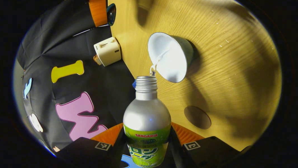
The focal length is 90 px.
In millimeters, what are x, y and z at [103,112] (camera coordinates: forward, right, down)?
(473, -278, 200)

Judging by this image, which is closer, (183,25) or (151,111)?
(151,111)

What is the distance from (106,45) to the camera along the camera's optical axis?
523mm

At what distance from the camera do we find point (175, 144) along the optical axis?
74 mm

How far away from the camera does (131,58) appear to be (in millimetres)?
493

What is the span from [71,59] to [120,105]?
642 millimetres

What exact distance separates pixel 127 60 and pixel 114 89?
0.247 metres

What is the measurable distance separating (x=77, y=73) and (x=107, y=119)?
0.443m

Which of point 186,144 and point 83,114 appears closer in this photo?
point 186,144

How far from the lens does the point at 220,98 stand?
0.135m

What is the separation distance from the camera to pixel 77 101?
43.3 centimetres

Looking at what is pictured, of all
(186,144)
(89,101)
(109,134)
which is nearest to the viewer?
(186,144)

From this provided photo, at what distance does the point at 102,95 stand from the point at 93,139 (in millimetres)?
509

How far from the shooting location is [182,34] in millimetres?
138

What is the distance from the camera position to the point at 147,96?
0.101 meters

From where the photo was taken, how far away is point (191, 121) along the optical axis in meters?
0.268

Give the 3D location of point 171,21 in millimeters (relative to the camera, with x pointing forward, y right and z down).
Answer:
(135, 47, -140)

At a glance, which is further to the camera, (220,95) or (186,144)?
(220,95)

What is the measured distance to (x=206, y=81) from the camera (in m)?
0.152

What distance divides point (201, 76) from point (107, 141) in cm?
19.6

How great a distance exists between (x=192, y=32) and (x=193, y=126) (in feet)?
1.073

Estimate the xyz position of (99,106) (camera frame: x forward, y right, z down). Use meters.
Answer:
(0.482, -0.305, 0.162)

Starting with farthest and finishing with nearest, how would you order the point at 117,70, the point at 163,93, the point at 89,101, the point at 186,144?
the point at 117,70, the point at 89,101, the point at 163,93, the point at 186,144
